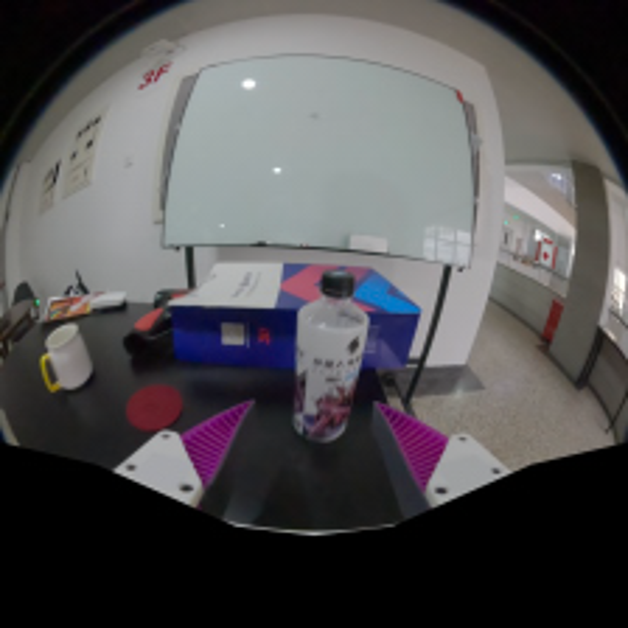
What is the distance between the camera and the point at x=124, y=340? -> 0.338 meters
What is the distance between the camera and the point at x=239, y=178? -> 0.734 meters
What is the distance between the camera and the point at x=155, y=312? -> 0.419 meters
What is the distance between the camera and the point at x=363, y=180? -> 0.750 meters
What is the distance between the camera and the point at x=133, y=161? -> 0.957 meters
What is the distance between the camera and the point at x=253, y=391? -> 0.336 meters
